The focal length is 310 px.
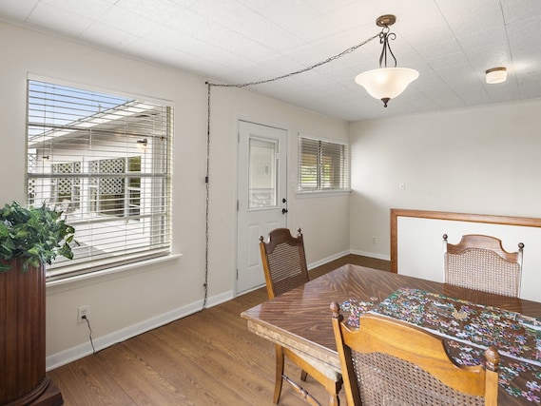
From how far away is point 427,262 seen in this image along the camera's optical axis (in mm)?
3291

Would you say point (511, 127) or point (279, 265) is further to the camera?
point (511, 127)

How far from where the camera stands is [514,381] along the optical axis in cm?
88

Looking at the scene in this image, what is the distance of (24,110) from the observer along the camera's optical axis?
209cm

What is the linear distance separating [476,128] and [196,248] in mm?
4094

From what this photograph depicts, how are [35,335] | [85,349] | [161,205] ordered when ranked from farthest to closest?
[161,205] → [85,349] → [35,335]

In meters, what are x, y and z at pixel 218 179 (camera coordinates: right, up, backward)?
(-0.55, 0.25, -3.29)

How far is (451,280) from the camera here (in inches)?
75.1

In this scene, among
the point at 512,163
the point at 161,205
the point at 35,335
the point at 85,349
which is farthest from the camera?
the point at 512,163

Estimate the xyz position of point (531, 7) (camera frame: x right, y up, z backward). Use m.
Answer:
(1.57, 1.18, -1.79)

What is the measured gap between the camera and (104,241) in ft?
8.32

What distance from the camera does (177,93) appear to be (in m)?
2.90

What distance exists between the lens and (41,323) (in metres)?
1.88

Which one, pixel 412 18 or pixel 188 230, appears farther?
pixel 188 230

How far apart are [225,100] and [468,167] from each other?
3.51 m

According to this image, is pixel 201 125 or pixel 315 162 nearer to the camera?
pixel 201 125

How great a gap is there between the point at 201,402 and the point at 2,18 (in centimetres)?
268

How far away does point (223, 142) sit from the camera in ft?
10.9

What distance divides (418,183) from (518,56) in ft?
7.99

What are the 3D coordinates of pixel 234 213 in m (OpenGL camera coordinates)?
(-0.40, -0.12, -3.47)

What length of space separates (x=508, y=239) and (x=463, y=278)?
1.58 m

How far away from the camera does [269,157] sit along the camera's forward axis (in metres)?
3.93

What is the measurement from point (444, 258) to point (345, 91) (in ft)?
7.66
